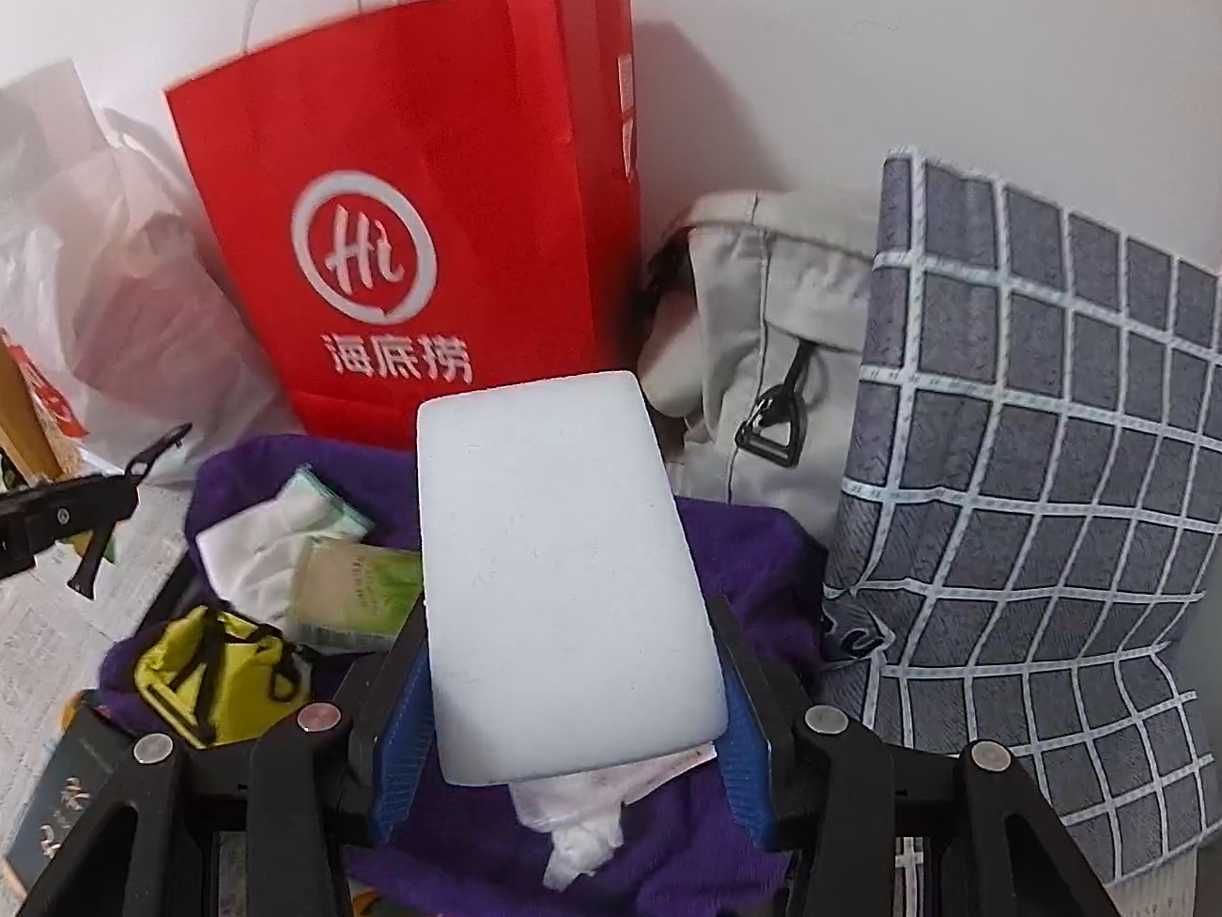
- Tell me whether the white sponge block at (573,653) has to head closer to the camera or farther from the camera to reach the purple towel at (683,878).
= farther
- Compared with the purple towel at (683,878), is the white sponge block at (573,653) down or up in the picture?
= up
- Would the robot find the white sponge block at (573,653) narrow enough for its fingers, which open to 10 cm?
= Yep
